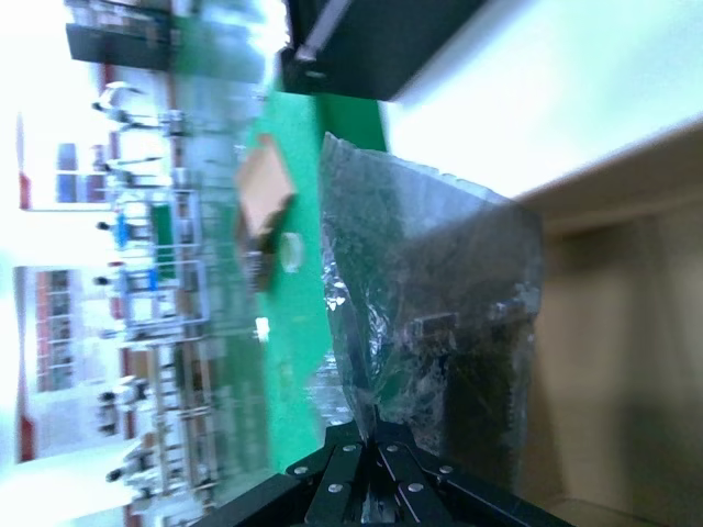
1. Under 4m from the camera, pixel [92, 211]? True or false?
false
2. How far does the camera sit from pixel [419, 154]? Measure in meters. Roughly is fine.
approximately 0.6m
3. Where along the depth axis is pixel [671, 396], counting from the camera? Measure in meters. Roughly is fine.
approximately 0.3m
4. Let me check the distance from pixel [383, 136] to pixel [671, 396]. Measure in meters. Roughly is fine.
approximately 0.7m
5. Give the depth of pixel [188, 73] relative to the camera. Measure in meters. Roughly is fine.
approximately 6.4m
6. In this image, which is closer: pixel [107, 113] or pixel [383, 136]?
pixel [383, 136]
